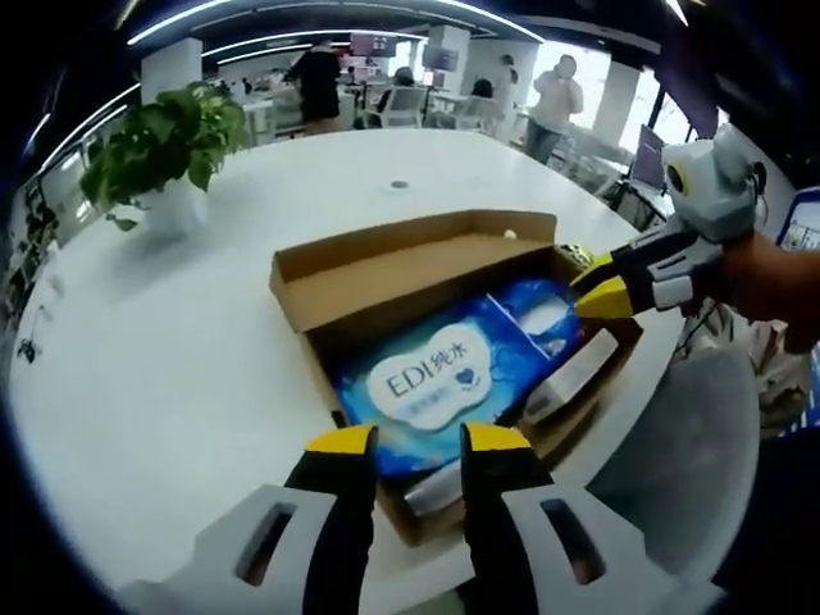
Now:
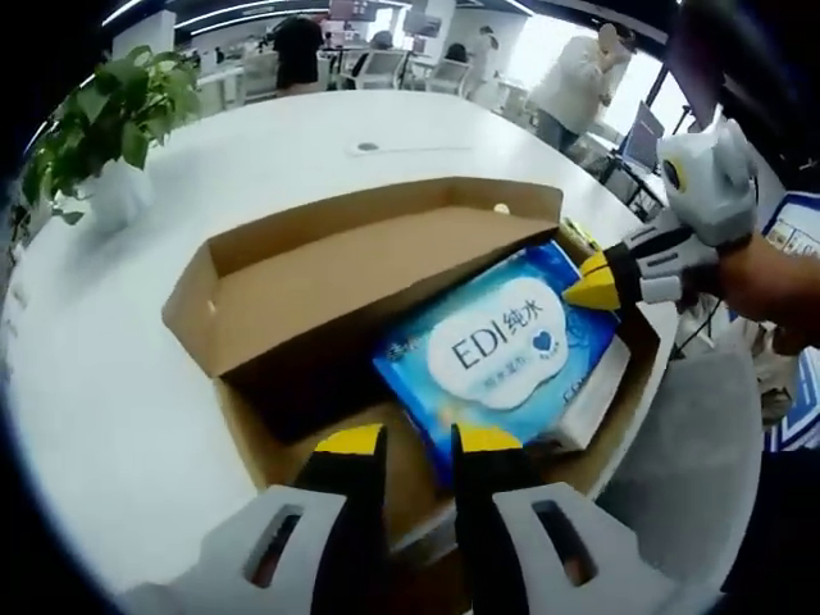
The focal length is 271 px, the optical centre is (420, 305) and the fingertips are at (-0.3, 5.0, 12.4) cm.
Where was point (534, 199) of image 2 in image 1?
[537, 225]
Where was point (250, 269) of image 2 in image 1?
[310, 278]
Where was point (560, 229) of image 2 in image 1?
[555, 250]
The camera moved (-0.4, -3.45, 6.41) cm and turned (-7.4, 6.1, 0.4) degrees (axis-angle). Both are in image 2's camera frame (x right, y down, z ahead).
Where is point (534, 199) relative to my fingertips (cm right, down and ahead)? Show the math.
Match in image 1: (537, 225)
Lens distortion: large, but it mostly cancels out here
With the camera's turn undone = (537, 225) rotated by (7.4, -6.1, -0.4) degrees = (508, 189)
Parallax in x = 508 - 534 = -26 px
Pixels from centre = 508 - 420 = 88 px
Depth = (focal length · move right - pixels from centre · move ahead) / parallax = (271 · (-0.4) - 88 · 6.41) / (-26) = (-108.4 - 564.08) / (-26) = -672.48 / (-26) = 25.9 cm
Right of the camera ≈ 12.4 cm
Down from the camera ≈ -11.5 cm
From the fingertips = (right, down, depth) - fingertips = (12.4, -11.5, 25.9) - (-0.3, 5.0, 12.4) = (12.7, -16.5, 13.5) cm
Is that point where the fingertips would close? no
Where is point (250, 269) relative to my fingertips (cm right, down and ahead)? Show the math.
Match in image 1: (310, 278)
Lens distortion: too large to triangulate
Estimated depth ≈ 20.6 cm
Right of the camera ≈ -15.1 cm
Down from the camera ≈ -3.2 cm
From the fingertips = (right, down, depth) - fingertips = (-15.1, -3.2, 20.6) - (-0.3, 5.0, 12.4) = (-14.8, -8.2, 8.2) cm
Is that point where the fingertips would close? no
